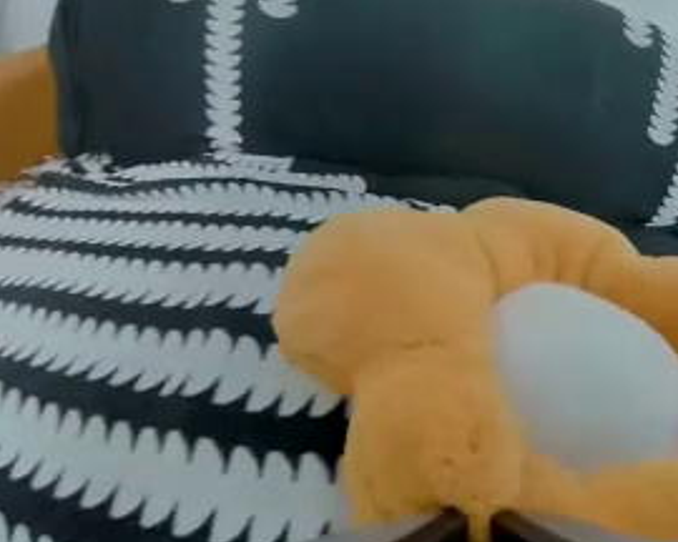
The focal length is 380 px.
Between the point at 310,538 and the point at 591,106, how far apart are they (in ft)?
1.826

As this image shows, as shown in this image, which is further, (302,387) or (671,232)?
(671,232)

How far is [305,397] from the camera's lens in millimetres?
199

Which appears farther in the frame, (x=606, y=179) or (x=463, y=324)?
(x=606, y=179)

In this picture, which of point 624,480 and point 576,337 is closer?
point 624,480

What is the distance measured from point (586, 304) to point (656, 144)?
467 mm

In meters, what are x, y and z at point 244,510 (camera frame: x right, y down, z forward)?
(-0.048, 0.102, 0.155)

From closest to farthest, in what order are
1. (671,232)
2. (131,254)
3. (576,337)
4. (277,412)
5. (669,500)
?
(669,500) < (576,337) < (277,412) < (131,254) < (671,232)

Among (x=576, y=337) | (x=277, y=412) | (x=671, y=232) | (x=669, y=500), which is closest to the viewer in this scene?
(x=669, y=500)

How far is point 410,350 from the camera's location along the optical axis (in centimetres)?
13.7

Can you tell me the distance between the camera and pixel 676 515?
7.8cm

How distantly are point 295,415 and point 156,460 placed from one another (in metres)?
0.072

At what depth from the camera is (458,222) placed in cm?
19.2

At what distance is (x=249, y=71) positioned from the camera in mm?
473

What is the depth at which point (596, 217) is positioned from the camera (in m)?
0.466

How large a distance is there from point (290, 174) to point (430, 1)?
0.878 feet

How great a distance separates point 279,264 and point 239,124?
0.285 metres

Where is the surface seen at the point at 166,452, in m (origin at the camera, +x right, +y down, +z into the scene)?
(-0.089, 0.084, 0.180)

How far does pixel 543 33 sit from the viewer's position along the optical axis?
404mm

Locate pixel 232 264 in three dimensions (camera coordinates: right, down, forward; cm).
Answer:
(-8.0, -0.5, 29.9)

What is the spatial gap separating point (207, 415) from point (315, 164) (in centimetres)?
36.7

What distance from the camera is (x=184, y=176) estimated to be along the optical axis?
1.494ft

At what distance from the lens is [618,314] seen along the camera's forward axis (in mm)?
149
